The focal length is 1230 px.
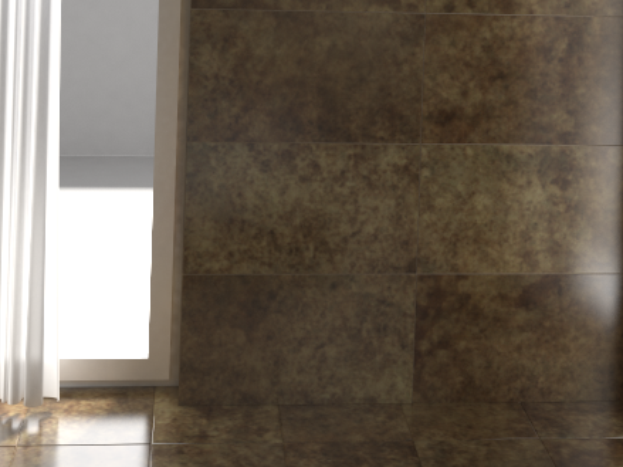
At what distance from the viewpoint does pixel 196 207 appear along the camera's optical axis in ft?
11.2

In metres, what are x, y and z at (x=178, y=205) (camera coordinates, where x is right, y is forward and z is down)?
(-0.37, 3.55, -0.08)

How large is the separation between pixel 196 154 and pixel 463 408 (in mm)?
1009

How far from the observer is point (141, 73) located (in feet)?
19.3

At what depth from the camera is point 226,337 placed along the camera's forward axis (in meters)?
3.55

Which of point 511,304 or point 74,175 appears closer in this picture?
point 511,304

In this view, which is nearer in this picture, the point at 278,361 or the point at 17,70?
the point at 17,70

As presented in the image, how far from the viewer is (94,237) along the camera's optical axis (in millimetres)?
4915

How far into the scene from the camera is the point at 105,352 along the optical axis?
3.96m

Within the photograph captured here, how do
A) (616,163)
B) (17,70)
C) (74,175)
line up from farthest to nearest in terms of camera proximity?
(74,175) → (616,163) → (17,70)

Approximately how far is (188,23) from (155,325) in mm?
838

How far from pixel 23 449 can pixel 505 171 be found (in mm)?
1424

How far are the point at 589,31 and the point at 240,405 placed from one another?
138 centimetres

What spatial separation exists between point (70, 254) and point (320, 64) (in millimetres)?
1738

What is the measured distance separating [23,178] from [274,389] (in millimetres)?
896

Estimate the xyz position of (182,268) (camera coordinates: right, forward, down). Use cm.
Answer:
(-35, 348, 9)

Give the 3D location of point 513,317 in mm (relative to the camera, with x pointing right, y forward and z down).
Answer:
(555, 3609, 216)

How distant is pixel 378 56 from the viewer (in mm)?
3344

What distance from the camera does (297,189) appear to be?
344cm

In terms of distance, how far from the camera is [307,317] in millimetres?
3555

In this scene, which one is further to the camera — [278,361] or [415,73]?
[278,361]

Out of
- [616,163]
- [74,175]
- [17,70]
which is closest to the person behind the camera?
[17,70]

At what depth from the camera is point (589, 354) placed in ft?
12.0
